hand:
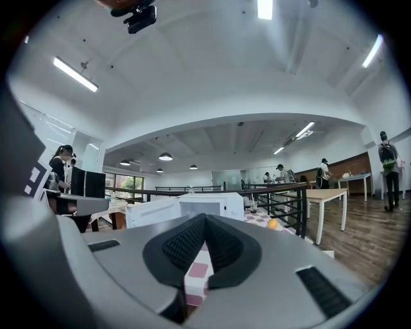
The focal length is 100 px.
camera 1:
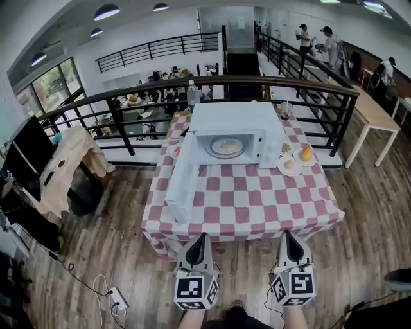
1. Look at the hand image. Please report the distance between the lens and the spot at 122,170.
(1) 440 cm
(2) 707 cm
1
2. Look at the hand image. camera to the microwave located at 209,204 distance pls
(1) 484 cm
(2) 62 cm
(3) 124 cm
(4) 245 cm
2
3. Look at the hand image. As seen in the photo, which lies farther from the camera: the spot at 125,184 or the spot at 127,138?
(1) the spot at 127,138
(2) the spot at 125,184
2
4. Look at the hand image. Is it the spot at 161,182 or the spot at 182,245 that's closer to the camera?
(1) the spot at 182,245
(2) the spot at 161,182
1
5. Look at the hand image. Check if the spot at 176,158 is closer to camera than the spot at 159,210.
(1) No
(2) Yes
1
